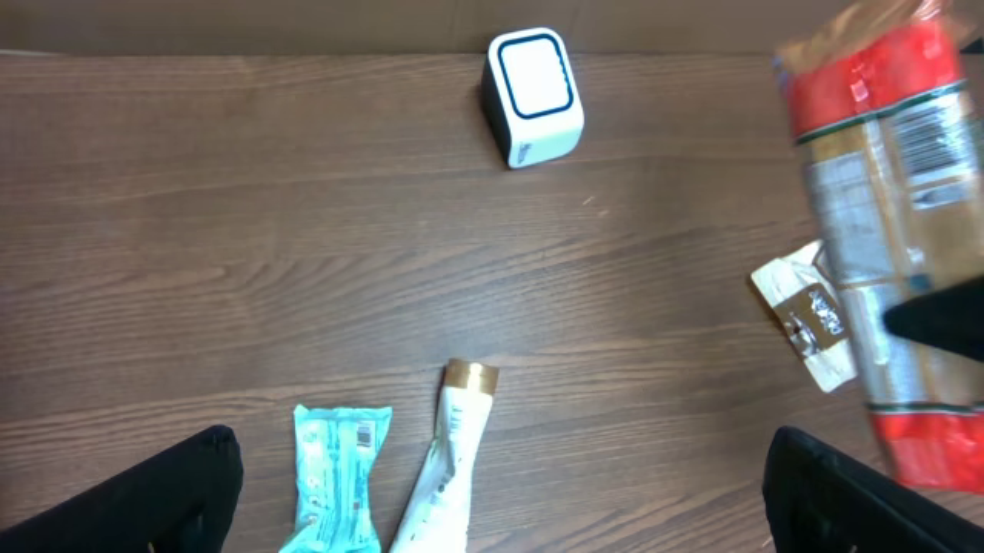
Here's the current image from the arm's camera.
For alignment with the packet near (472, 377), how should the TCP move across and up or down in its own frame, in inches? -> 0.8 in left and 8.7 in down
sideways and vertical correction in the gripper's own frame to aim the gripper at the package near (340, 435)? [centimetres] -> 13.6 cm left and 24.6 cm down
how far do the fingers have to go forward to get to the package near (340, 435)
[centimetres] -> approximately 26.2 cm
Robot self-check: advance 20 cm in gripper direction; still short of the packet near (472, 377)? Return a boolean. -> true
